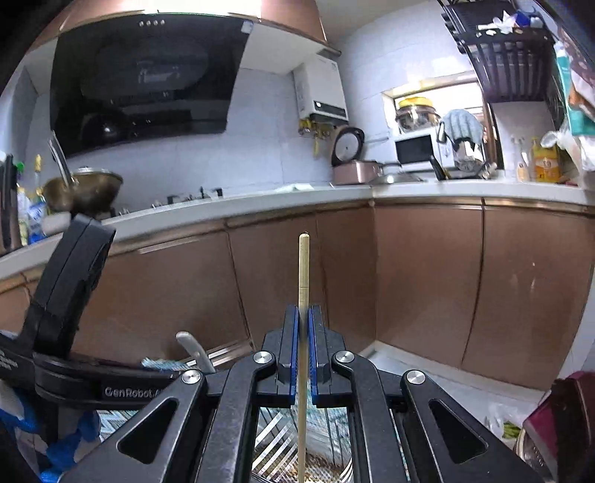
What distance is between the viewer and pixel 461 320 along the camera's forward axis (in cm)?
66.2

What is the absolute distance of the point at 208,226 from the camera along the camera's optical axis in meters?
0.504

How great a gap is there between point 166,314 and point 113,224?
0.786 feet

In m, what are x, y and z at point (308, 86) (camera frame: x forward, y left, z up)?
(1.123, -0.035, 1.012)

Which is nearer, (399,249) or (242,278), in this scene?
(242,278)

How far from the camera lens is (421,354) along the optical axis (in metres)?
0.825

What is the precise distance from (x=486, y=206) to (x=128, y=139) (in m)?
1.373

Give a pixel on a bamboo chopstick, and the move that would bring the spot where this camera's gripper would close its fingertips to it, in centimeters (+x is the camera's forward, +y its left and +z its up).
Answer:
(303, 260), offset (-0.5, 0.1, 3.3)

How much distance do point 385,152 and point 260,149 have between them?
784 mm

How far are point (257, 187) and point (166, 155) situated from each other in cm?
51.1

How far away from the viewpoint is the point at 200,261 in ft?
1.641

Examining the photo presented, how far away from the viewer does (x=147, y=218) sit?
0.404 m

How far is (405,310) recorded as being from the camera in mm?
860

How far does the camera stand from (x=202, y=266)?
504 millimetres

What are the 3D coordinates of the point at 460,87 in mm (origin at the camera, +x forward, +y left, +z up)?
(845, -945, 995)

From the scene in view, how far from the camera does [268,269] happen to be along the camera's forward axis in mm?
620

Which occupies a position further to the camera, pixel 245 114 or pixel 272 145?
pixel 272 145

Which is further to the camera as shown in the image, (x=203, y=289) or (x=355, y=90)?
(x=355, y=90)
